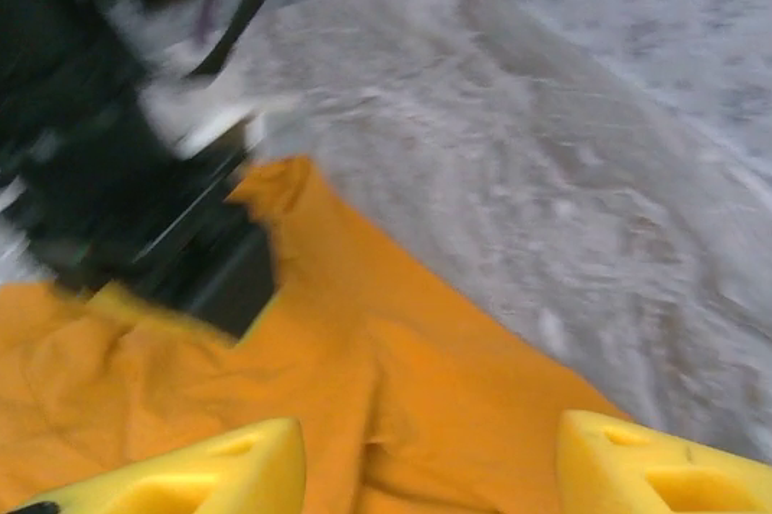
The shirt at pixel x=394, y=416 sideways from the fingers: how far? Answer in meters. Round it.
Left 0.02m.

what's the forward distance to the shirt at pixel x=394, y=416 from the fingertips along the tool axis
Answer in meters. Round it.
0.18m.

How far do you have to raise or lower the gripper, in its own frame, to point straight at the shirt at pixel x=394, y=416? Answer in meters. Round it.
Down 0.17m.

